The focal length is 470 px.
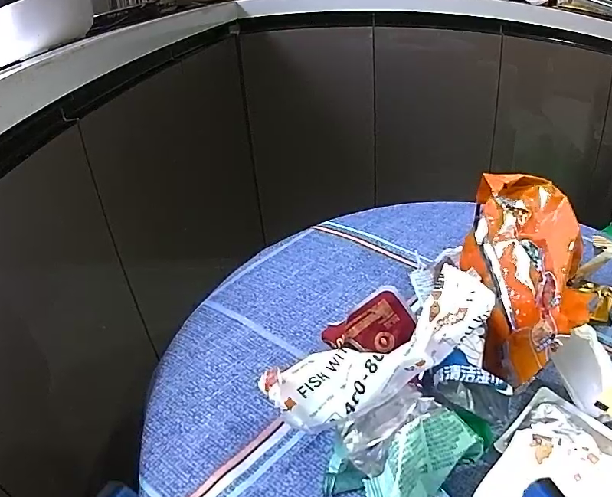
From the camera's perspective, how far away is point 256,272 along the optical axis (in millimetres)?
467

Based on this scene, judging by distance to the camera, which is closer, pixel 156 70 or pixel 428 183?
pixel 156 70

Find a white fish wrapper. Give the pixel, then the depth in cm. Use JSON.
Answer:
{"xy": [369, 370], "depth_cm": 24.9}

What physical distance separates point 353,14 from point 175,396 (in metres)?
0.996

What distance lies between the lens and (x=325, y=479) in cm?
26.1

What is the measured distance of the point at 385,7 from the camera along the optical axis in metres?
1.006

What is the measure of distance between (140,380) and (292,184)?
75.1 cm

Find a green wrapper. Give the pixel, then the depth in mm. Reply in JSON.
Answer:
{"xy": [419, 465], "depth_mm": 224}

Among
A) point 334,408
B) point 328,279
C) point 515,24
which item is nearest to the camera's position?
point 334,408

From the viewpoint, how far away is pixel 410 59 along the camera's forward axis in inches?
42.16

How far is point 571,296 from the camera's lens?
26.3 cm

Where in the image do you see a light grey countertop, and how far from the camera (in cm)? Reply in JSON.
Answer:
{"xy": [24, 94], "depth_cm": 40.7}

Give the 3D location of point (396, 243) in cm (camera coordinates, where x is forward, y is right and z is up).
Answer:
(49.0, 9.4, 0.6)

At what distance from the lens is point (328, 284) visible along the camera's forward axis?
1.442ft

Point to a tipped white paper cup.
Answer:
(568, 481)

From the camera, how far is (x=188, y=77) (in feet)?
2.747

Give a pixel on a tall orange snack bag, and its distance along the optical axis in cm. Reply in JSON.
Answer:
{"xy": [526, 293], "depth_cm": 28.8}

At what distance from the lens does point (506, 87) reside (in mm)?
1062

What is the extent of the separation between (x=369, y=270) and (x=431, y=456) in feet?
0.799

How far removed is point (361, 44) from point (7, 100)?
874mm

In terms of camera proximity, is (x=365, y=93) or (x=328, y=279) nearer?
(x=328, y=279)

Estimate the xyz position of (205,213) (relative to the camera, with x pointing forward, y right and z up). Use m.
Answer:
(0.941, -0.200, 0.075)
